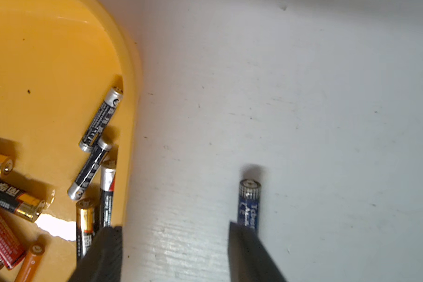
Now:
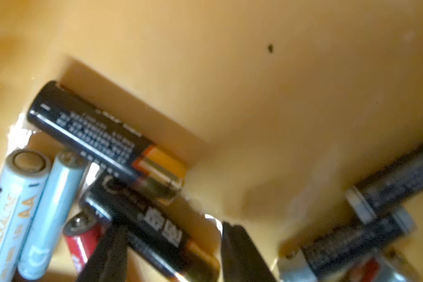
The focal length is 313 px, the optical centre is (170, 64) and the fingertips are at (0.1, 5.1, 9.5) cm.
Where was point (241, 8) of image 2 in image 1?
[12, 79]
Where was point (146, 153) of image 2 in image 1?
out of view
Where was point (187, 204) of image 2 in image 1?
[18, 175]
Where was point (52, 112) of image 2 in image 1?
out of view
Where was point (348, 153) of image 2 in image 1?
[75, 126]
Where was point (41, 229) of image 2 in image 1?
out of view
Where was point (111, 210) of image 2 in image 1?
out of view
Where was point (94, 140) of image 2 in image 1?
out of view
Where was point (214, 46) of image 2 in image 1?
[8, 99]
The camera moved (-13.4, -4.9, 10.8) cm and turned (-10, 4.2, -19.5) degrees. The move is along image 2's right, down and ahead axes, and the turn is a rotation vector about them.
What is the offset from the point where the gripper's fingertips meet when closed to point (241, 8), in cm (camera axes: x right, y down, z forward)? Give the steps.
In image 1: (12, 79)
Lens distortion: small
With the camera's turn undone = (12, 79) rotated by (10, -4.2, 19.5) degrees = (-8, -37)
Disparity in x = -8 - 241 = -249 px
Pixels from centre = -8 - 170 = -178 px
Depth = (focal length * move right - pixels from centre * move ahead) / disparity = (313 * (-13.4) - (-178) * 10.8) / (-249) = (-4194.2 - (-1922.4)) / (-249) = -2271.8 / (-249) = 9.1 cm
Right of the camera = (x - centre x) * depth / focal length = (241 - 170) * 9.1 / 313 = 2.1 cm
Down from the camera = (y - centre y) * depth / focal length = (8 - 64) * 9.1 / 313 = -1.6 cm
From the fingertips = (right, down, depth) - fingertips = (2.1, -1.6, 9.1) - (0.1, 5.1, 9.5) = (2.0, -6.7, -0.4) cm
Between the fingers? no
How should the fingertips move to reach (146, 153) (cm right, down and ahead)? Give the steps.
In image 1: out of view, so can't triangulate
Depth: about 9.3 cm
Right of the camera: about -0.7 cm
Down from the camera: about 2.5 cm
From the fingertips = (right, down, depth) - fingertips = (-0.7, 2.5, 9.3) - (0.1, 5.1, 9.5) = (-0.8, -2.6, -0.2) cm
Between the fingers? no
